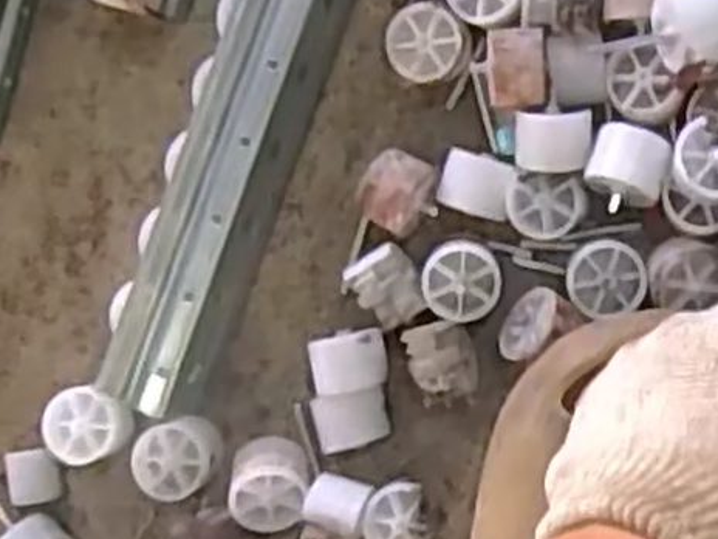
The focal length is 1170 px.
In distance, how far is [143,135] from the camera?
59.1 cm

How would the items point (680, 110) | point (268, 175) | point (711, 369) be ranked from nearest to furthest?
point (711, 369)
point (680, 110)
point (268, 175)

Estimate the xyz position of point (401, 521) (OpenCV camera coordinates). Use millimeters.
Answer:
(20, 111, 535)

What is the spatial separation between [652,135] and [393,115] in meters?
0.127

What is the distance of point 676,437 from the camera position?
1.223ft

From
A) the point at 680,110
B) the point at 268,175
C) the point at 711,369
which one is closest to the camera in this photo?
the point at 711,369

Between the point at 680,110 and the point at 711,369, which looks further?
the point at 680,110

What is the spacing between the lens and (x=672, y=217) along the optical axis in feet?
1.633

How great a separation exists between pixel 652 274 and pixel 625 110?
0.073m

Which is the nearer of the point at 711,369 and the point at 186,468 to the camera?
the point at 711,369

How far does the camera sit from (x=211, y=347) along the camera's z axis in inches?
22.01

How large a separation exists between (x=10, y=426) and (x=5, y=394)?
0.053ft

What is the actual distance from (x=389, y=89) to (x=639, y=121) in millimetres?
123

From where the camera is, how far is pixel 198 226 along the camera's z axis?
54.0 centimetres

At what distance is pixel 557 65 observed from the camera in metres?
0.510

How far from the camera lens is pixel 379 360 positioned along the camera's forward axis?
1.796 ft

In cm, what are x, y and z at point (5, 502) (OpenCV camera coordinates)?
(-16.9, 11.2, 61.4)

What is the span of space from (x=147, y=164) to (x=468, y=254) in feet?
0.556

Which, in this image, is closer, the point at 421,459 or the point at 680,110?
the point at 680,110

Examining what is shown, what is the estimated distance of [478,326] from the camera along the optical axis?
1.780ft

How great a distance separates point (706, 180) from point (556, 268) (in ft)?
0.283

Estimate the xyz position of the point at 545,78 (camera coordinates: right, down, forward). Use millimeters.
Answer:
(82, -84, 509)

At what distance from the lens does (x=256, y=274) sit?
0.572m
